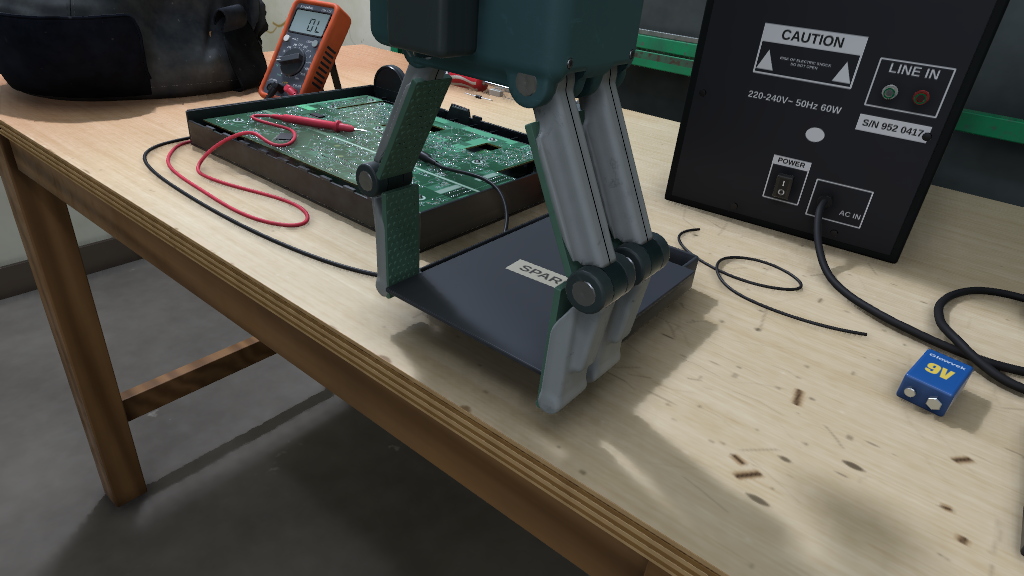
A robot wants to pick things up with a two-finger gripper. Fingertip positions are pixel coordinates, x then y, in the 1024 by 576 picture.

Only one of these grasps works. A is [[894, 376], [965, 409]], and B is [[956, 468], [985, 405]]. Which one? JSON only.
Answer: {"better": "A", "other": "misses"}

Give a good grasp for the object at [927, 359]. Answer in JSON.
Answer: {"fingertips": [[889, 369], [976, 410]]}

